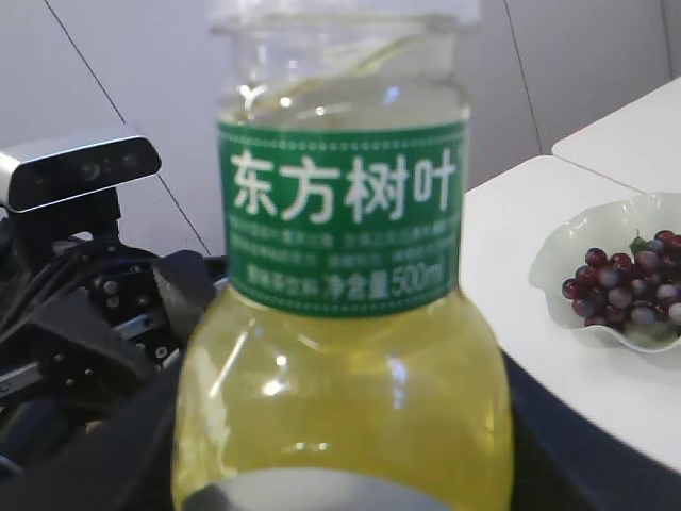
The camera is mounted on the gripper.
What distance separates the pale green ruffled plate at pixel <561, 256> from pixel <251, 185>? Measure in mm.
569

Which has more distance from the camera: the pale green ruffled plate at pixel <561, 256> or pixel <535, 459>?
pale green ruffled plate at pixel <561, 256>

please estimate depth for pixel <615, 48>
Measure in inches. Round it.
50

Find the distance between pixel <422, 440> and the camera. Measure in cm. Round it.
7

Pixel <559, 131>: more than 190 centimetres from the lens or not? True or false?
False.

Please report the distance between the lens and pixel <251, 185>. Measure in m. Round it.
0.07

